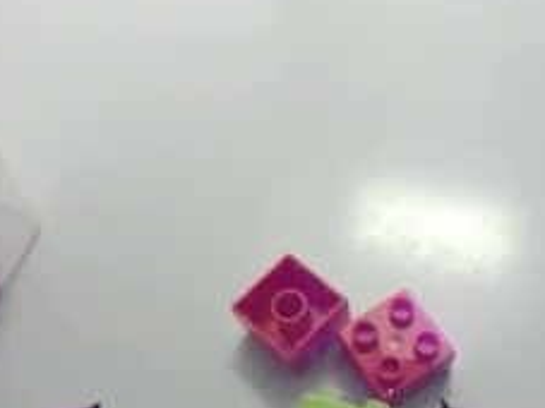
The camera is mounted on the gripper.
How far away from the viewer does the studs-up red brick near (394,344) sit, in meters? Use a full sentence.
The distance between the lens and the studs-up red brick near (394,344) is 0.190 meters.

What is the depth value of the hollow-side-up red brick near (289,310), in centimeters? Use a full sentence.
From the lens, the hollow-side-up red brick near (289,310) is about 20.9 centimeters away.

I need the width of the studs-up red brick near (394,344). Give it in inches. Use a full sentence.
To fit around the studs-up red brick near (394,344), the fingers should spread 1.3 inches.

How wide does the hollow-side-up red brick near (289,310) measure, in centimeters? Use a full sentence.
The estimated width of the hollow-side-up red brick near (289,310) is 3.7 centimeters.

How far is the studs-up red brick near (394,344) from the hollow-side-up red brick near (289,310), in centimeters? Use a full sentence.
A straight line from the studs-up red brick near (394,344) to the hollow-side-up red brick near (289,310) would be 4.3 centimeters long.

